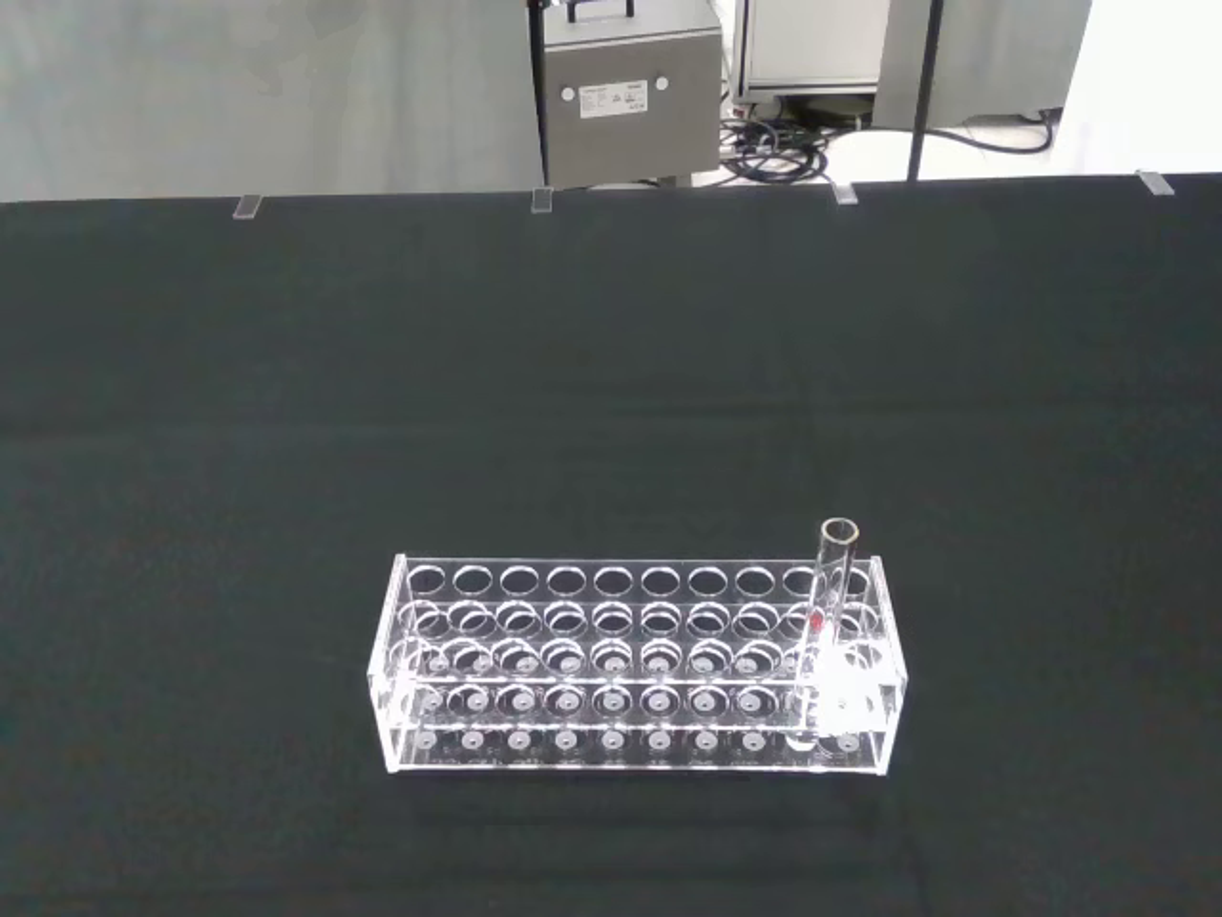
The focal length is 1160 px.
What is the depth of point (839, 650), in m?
0.573
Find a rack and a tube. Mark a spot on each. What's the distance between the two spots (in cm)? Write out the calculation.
Rack: at (634, 669), depth ~ 56.9 cm
Tube: at (831, 618), depth ~ 53.3 cm
Gap across the image ~ 9.4 cm
Depth gap = 56.9 - 53.3 = 3.6 cm
Straight-line distance = sqrt(gap across the image**2 + depth gap**2) = sqrt(9.4**2 + 3.6**2) = 10.1 cm
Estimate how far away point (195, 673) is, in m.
0.638
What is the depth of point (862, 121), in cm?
284.7
